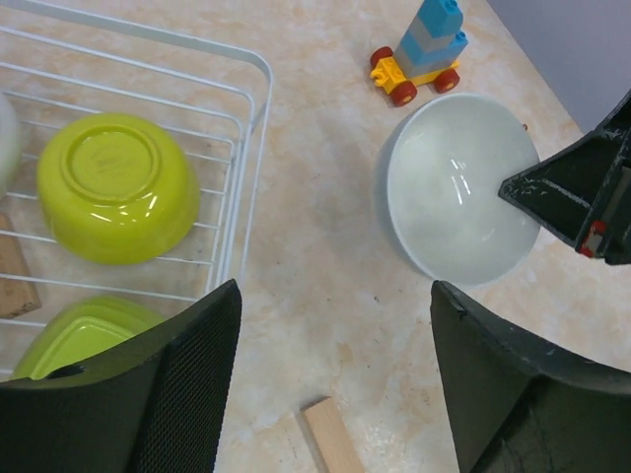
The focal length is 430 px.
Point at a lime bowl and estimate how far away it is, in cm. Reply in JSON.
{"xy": [115, 174], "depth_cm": 28.0}
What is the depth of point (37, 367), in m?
0.23
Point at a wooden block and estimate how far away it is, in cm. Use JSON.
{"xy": [324, 421], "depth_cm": 32.2}
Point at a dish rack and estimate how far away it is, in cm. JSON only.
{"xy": [75, 63], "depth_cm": 37.8}
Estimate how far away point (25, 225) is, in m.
0.32
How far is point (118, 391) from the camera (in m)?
0.06
